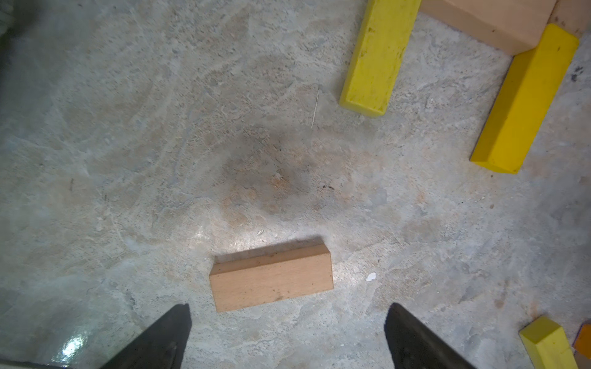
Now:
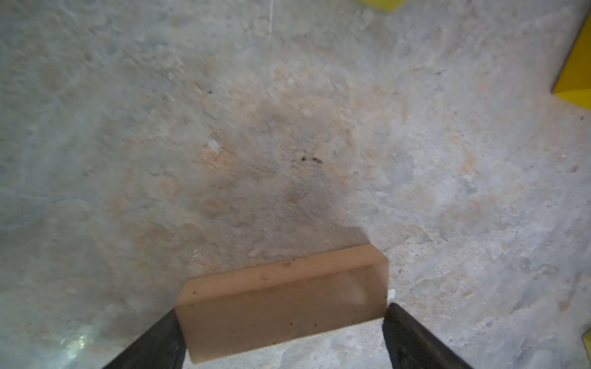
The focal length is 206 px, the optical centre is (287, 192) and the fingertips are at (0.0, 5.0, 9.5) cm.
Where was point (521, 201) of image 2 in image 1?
[457, 223]
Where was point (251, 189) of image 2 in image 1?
[294, 200]
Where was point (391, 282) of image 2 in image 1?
[373, 267]
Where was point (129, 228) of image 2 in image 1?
[228, 215]
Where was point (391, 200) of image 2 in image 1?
[373, 214]
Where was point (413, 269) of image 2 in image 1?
[387, 260]
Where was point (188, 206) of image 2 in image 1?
[260, 206]
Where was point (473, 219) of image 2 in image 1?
[426, 232]
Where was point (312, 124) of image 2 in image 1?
[330, 168]
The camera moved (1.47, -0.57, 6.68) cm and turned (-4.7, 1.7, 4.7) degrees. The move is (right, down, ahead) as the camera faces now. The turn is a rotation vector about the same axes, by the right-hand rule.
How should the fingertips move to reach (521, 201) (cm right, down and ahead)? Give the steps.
Match in image 1: (457, 223)
Lens distortion: small
Corrected for the turn = (457, 223) rotated by (4.7, -1.7, -4.7) degrees = (447, 192)
Parallax in x = 447 − 521 = -74 px
Pixels from centre = 447 − 287 = 160 px
Depth = (focal length × move right − pixels from centre × move ahead) ÷ parallax = (206 × 1.47 − 160 × 6.68) ÷ (-74) = (302.82 − 1068.8) ÷ (-74) = -765.98 ÷ (-74) = 10.4 cm
Right of the camera = (x − centre x) × depth ÷ focal length = (521 − 287) × 10.4 ÷ 206 = 11.8 cm
Down from the camera = (y − centre y) × depth ÷ focal length = (201 − 192) × 10.4 ÷ 206 = 0.5 cm
From the fingertips = (right, down, depth) − fingertips = (11.8, 0.5, 10.4) − (0.0, 5.0, 9.5) = (11.8, -4.5, 0.9) cm
Would closing now pinch that exact spot? no
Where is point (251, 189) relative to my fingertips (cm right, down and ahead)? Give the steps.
Match in image 1: (294, 200)
Lens distortion: small
Corrected for the turn = (294, 200) rotated by (4.7, -1.7, -4.7) degrees = (288, 183)
Parallax in x = 288 − 251 = 37 px
Pixels from centre = 288 − 287 = 1 px
Depth = (focal length × move right − pixels from centre × move ahead) ÷ parallax = (206 × 1.47 − 1 × 6.68) ÷ 37 = (302.82 − 6.68) ÷ 37 = 296.14 ÷ 37 = 8.0 cm
Right of the camera = (x − centre x) × depth ÷ focal length = (251 − 287) × 8.0 ÷ 206 = -1.4 cm
Down from the camera = (y − centre y) × depth ÷ focal length = (189 − 192) × 8.0 ÷ 206 = -0.1 cm
From the fingertips = (right, down, depth) − fingertips = (-1.4, -0.1, 8.0) − (0.0, 5.0, 9.5) = (-1.4, -5.1, -1.5) cm
Would closing now pinch that exact spot? no
